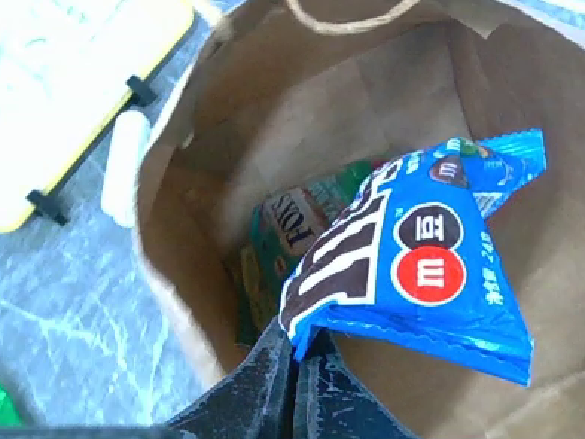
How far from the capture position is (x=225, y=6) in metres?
0.657

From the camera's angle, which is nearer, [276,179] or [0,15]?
[276,179]

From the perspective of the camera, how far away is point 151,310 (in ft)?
1.674

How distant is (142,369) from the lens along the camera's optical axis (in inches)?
19.16

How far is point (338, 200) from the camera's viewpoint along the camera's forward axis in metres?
0.438

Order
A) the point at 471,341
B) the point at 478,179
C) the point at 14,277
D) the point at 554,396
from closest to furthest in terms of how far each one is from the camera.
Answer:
the point at 471,341 < the point at 478,179 < the point at 554,396 < the point at 14,277

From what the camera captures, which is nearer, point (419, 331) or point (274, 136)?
point (419, 331)

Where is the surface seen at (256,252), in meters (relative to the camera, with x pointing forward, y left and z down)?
(0.458, 0.027, 0.026)

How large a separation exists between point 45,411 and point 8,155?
237 mm

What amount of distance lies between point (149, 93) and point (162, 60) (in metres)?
0.046

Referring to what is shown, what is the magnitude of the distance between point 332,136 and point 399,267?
1.212 ft

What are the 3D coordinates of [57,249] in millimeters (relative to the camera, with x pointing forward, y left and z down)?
(561, 221, 29)

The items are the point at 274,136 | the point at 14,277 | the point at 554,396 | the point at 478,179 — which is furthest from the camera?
the point at 14,277

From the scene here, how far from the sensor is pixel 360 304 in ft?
0.353

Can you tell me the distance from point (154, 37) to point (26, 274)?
0.264 metres

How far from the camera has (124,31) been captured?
1.976 feet

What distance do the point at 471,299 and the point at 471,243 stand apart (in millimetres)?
14

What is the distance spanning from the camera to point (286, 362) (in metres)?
0.108

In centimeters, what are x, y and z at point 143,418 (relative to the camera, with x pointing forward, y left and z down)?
(46.8, 12.0, 16.1)

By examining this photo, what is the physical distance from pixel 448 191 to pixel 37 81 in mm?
541

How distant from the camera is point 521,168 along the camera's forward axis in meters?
0.160

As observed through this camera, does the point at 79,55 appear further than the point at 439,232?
Yes

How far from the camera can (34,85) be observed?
574mm
